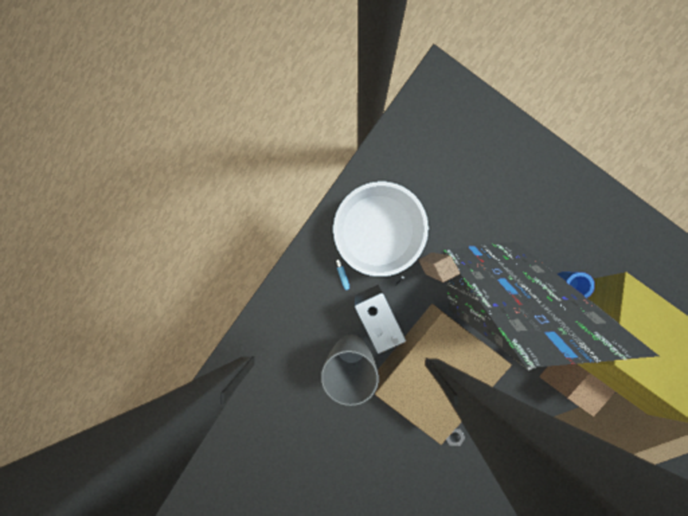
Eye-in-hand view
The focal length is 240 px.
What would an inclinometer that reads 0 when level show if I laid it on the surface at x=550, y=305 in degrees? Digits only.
62
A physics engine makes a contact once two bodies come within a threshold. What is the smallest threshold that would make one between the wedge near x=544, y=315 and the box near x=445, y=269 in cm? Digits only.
0.8
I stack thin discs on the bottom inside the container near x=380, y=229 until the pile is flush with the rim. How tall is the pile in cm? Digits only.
4.3
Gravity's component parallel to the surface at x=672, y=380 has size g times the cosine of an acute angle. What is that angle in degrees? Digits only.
62
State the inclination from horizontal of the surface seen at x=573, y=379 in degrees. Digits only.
89
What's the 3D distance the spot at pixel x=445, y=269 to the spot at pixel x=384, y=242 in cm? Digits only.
9.8
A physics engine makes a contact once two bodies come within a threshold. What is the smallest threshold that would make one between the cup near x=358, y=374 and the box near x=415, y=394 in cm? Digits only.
2.1
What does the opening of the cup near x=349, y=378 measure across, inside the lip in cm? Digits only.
6.5
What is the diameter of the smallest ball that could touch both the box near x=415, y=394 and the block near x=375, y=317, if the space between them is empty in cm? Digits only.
2.0
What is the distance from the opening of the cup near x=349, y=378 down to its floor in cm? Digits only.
7.8
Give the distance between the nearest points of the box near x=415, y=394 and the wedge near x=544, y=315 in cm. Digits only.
0.8
